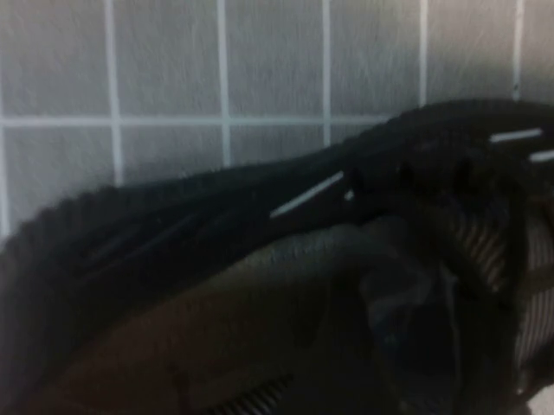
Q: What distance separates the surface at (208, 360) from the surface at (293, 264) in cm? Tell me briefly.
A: About 4.4 cm, straight-line.
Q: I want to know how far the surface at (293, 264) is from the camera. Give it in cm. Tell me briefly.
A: 18.4 cm or so.
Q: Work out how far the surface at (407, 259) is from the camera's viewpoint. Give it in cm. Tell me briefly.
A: It's about 18.4 cm away.
